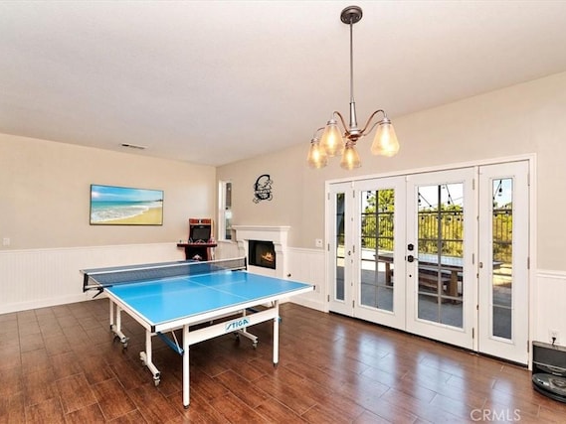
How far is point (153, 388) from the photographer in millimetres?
2414

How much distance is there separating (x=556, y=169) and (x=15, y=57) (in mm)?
4779

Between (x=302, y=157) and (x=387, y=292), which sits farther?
(x=302, y=157)

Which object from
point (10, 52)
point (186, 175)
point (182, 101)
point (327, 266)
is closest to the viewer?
point (10, 52)

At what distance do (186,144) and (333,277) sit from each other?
3325mm

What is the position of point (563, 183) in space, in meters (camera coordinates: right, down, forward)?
(2.55, -0.26, 2.58)

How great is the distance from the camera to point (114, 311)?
4.12 meters

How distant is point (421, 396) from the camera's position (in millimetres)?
2306

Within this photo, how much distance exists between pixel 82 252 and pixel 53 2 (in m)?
4.45

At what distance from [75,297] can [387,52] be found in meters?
5.88

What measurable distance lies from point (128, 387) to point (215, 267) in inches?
66.6

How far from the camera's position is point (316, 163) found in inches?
82.9

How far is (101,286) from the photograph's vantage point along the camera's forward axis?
9.14 feet

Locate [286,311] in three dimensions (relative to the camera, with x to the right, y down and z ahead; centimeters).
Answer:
(7, 159, 456)

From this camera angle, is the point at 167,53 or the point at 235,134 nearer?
the point at 167,53

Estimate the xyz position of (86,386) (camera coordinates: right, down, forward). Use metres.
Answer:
(-1.66, 1.48, 2.43)

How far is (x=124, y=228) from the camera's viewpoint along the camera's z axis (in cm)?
557

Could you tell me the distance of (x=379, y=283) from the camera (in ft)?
12.8

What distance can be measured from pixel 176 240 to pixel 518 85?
241 inches

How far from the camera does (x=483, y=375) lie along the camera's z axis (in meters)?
2.61

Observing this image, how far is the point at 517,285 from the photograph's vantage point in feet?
9.30

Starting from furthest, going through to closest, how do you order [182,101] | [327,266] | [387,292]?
[327,266]
[387,292]
[182,101]

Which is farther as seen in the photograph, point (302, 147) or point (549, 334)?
point (302, 147)
